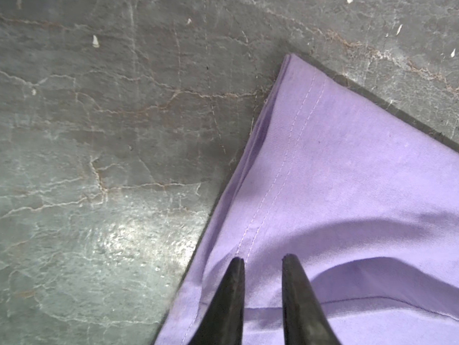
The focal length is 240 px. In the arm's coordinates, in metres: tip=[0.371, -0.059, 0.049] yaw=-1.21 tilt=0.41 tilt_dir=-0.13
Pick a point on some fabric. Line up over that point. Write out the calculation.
Fabric: pixel (447, 269)
Going straight down, the gripper lands at: (248, 234)
Offset right in the picture ≈ 0.130 m
Offset up in the picture ≈ -0.036 m
Picture right, in the arm's axes = (cos(yaw), sin(yaw)) = (cos(-1.21), sin(-1.21)) = (0.353, -0.936)
Picture up, in the arm's axes = (-sin(yaw), cos(yaw)) = (0.936, 0.353)
Move = offset right × picture right + offset up × picture up = 0.130 × (0.353, -0.936) + (-0.036) × (0.936, 0.353) = (0.012, -0.134) m
Goal = tip + move = (0.371, -0.059) + (0.012, -0.134) = (0.383, -0.193) m
Distance to move = √(0.012² + (-0.134)²) = 0.135 m
Lined up already (within 0.02 m)? 0.135 ≥ 0.02, so no
